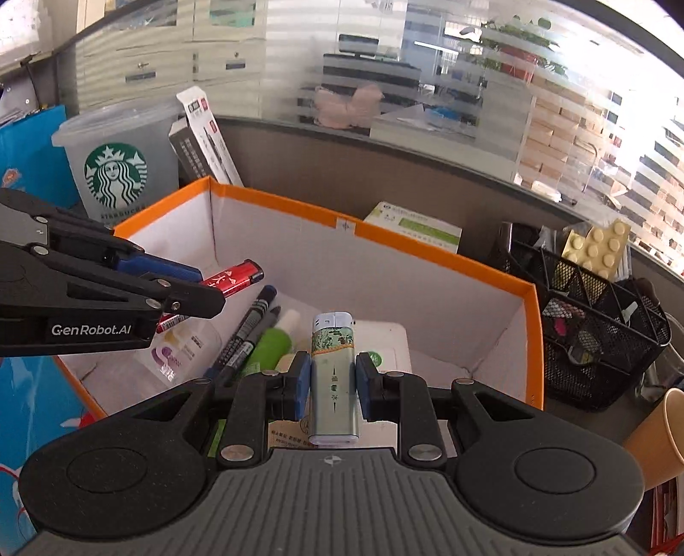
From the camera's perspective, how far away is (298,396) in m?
0.09

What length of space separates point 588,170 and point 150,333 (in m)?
0.35

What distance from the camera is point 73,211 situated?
41.4 cm

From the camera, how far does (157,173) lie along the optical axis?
0.28m

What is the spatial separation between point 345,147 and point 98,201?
26.9 cm

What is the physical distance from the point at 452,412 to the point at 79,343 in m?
0.12

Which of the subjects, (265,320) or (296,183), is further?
(296,183)

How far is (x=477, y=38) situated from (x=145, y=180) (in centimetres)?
34.6

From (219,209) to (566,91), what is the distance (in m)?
0.34

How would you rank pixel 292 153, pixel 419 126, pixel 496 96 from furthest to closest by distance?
pixel 292 153 → pixel 419 126 → pixel 496 96

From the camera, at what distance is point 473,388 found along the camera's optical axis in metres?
0.08

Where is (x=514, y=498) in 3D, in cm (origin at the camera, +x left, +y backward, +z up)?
(-3.1, -3.8, -3.7)

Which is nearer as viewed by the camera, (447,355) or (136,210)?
(447,355)

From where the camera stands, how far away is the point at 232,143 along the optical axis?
373 mm

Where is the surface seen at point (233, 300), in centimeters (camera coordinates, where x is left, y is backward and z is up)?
(9.1, -29.4, -1.6)

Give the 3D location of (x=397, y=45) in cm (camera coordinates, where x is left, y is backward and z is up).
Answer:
(-6.4, -23.5, 22.6)

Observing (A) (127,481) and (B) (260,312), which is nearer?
(A) (127,481)

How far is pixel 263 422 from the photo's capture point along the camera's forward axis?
6.8 centimetres

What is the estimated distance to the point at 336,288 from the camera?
26.4cm

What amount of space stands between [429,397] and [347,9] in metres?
0.34

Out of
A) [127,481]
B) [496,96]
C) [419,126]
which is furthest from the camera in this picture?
[419,126]

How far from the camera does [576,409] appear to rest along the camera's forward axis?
0.22 meters

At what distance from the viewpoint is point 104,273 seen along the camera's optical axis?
0.338ft
